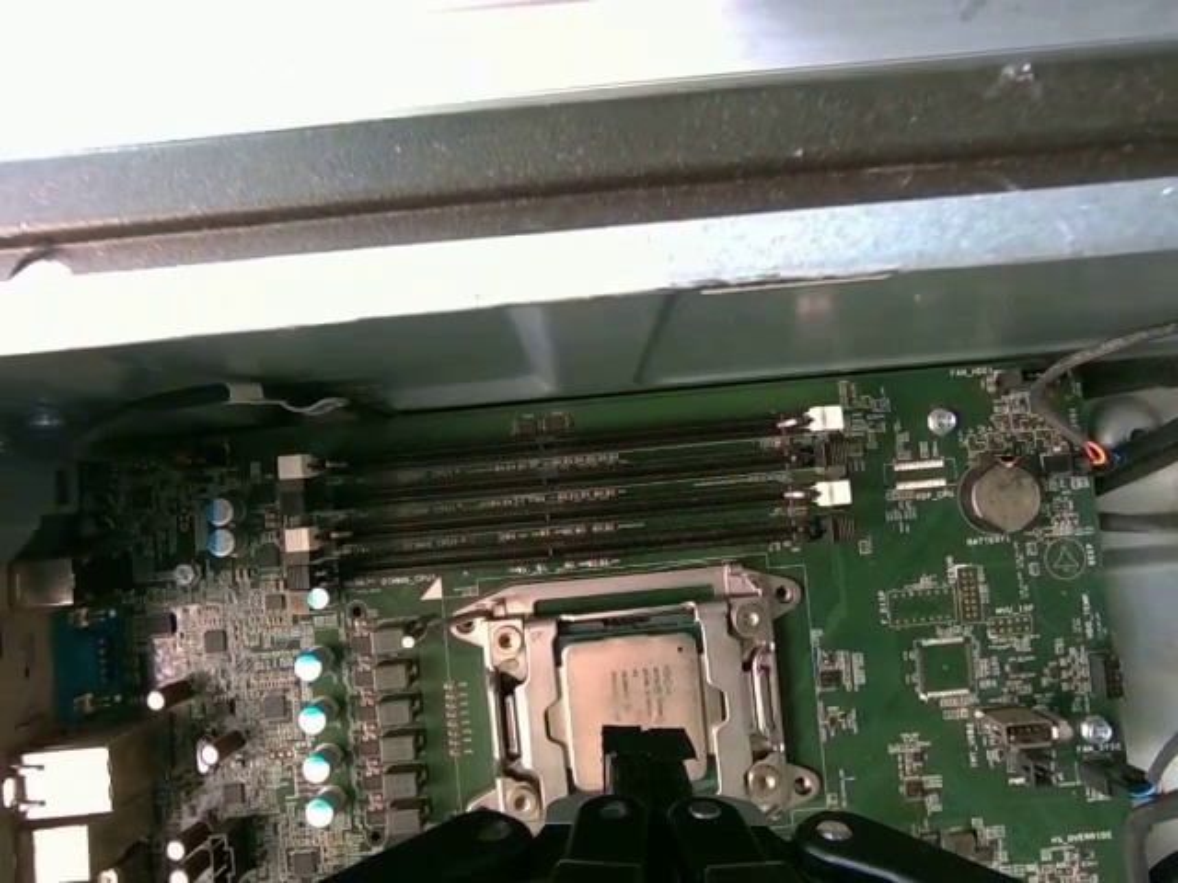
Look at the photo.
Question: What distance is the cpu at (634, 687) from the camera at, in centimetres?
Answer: About 20.5 cm from the camera.

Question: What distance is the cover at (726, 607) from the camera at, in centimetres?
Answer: About 20.7 cm from the camera.

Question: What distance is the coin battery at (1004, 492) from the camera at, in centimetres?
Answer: About 21.0 cm from the camera.

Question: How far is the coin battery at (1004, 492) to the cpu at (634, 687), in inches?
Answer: 4.8 in or so.

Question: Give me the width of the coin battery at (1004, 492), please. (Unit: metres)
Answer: 0.023 m wide.

